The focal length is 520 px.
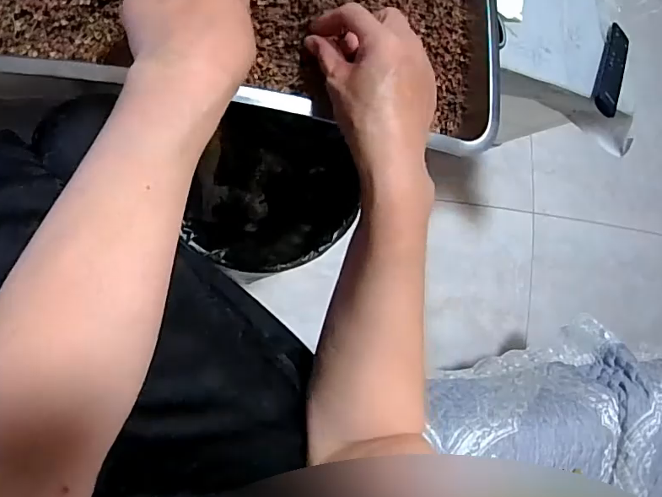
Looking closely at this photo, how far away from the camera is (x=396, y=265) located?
1.171 feet

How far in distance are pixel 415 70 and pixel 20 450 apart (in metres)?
0.338

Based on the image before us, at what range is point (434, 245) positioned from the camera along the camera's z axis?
1015 mm

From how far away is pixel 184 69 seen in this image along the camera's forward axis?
0.831 ft

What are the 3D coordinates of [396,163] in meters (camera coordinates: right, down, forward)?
(0.045, -0.055, 0.342)

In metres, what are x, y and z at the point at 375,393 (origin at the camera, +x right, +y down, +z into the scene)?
(0.035, 0.102, 0.365)

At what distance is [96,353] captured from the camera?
214 mm

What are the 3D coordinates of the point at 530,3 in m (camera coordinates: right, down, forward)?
(0.264, -0.287, 0.553)

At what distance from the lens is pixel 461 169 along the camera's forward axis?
0.973 m

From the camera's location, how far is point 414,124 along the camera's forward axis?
35.0 centimetres

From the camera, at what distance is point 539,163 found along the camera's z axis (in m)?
1.086

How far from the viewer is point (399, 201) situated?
345 millimetres

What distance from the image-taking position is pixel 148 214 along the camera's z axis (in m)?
0.236
